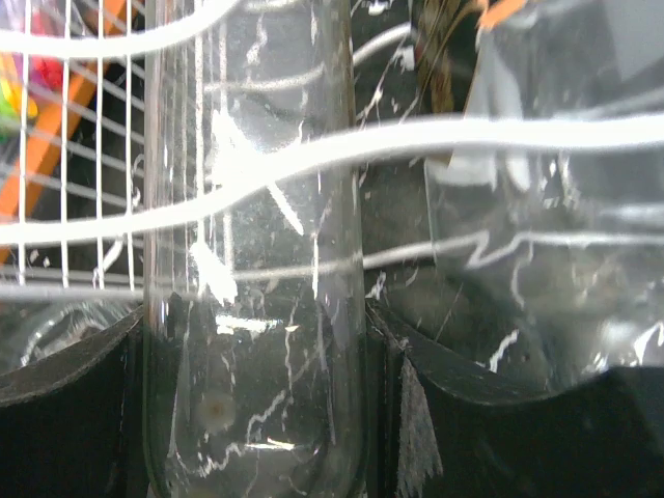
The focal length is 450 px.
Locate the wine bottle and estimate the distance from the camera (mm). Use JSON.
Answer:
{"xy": [254, 228], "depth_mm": 114}

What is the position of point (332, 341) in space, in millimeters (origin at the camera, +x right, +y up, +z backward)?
(0, -24, -117)

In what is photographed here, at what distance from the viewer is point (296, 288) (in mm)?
114

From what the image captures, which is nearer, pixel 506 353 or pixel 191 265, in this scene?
pixel 191 265

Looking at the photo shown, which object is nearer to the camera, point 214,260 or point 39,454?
point 39,454

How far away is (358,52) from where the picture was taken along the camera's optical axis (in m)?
0.194

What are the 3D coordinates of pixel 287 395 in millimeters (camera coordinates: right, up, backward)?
(-11, -36, -111)

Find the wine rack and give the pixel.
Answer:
(514, 130)

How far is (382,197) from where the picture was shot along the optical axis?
18.3cm

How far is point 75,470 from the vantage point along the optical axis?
75 mm

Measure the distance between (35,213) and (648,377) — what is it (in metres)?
0.277

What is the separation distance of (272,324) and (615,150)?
127 millimetres

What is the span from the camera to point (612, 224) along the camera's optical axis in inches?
6.11

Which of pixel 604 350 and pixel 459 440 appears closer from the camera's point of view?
pixel 459 440

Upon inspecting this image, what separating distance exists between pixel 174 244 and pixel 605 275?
0.137m

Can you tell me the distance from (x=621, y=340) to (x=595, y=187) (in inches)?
1.99

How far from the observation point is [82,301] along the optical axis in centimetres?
20.3

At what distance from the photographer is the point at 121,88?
0.765ft

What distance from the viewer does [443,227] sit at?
0.173m
